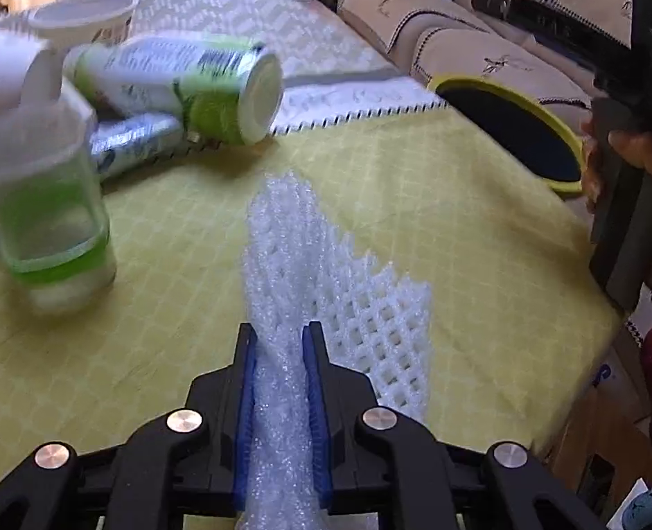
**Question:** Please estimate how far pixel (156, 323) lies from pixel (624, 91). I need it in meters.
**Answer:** 0.263 m

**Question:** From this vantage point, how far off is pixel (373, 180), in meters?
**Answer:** 0.257 m

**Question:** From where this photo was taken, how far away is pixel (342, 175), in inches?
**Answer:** 10.0 in

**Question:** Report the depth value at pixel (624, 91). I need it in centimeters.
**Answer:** 17.7 cm

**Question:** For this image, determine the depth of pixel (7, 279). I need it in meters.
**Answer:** 0.157 m

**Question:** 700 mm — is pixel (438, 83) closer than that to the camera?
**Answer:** yep

